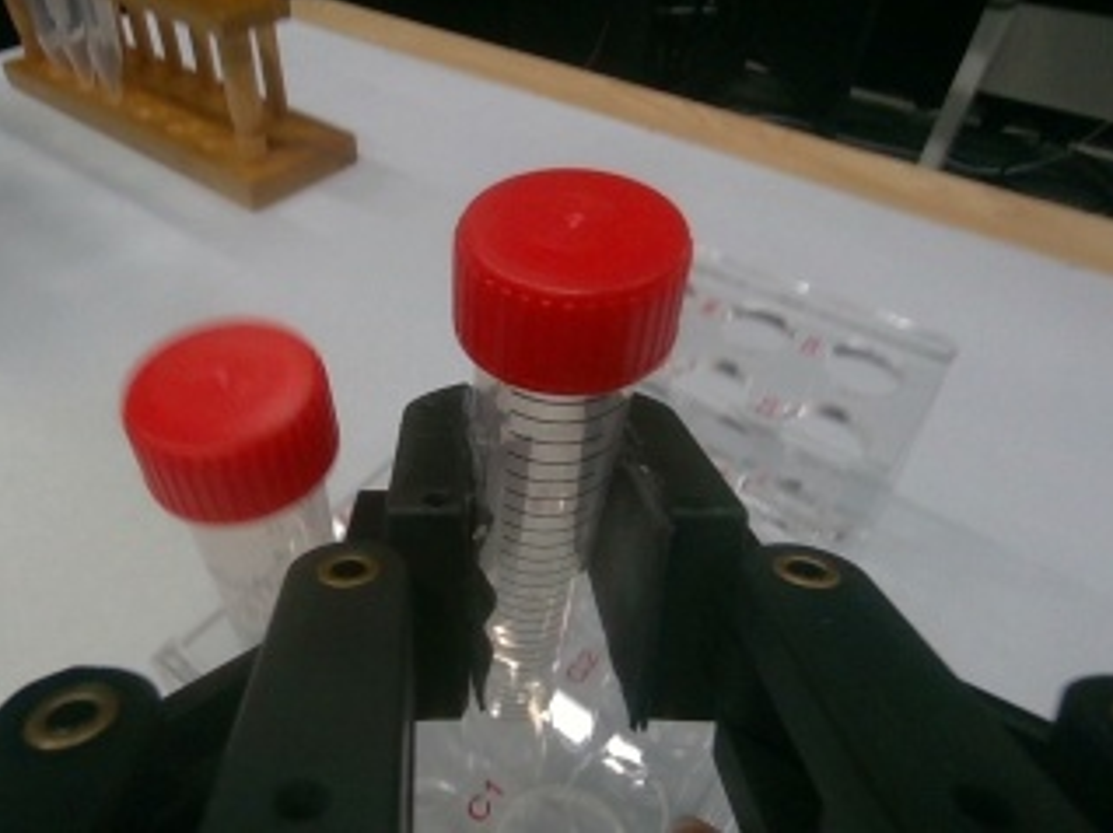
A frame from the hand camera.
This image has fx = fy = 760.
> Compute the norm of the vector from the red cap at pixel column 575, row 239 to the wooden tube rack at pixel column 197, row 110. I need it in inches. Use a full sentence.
Taking depth into account, the red cap at pixel column 575, row 239 and the wooden tube rack at pixel column 197, row 110 are 16.0 in apart.
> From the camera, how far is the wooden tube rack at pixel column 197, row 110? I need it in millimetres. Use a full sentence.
The camera is separated from the wooden tube rack at pixel column 197, row 110 by 403 mm.
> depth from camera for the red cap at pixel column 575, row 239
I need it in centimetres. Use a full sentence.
The red cap at pixel column 575, row 239 lies at roughly 5.4 cm from the camera.
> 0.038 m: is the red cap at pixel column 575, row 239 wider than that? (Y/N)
N
